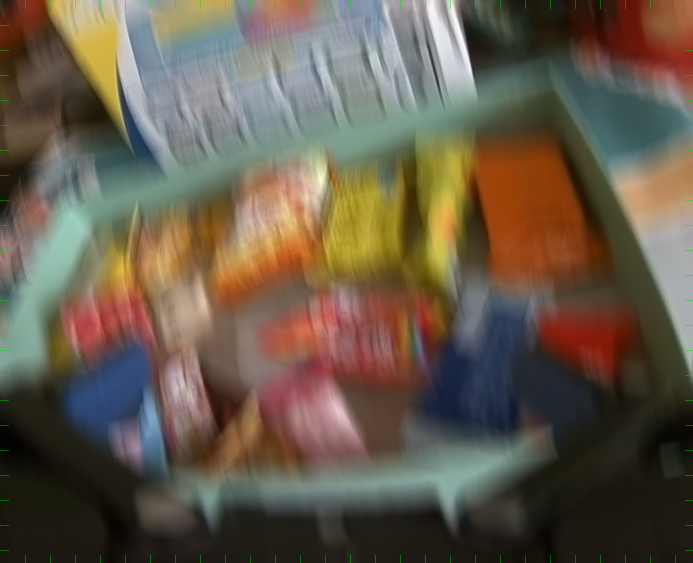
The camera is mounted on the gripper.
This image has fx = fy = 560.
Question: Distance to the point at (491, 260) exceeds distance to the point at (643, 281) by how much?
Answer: 0.064 metres

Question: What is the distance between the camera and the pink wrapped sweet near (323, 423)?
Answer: 0.251 metres

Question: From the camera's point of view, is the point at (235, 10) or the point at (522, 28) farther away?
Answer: the point at (522, 28)

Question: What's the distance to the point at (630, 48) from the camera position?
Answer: 0.372 metres

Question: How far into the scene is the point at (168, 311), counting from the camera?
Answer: 0.348 metres

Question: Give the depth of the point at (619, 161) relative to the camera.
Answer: 0.344 metres

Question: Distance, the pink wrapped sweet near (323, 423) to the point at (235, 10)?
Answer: 0.299 metres

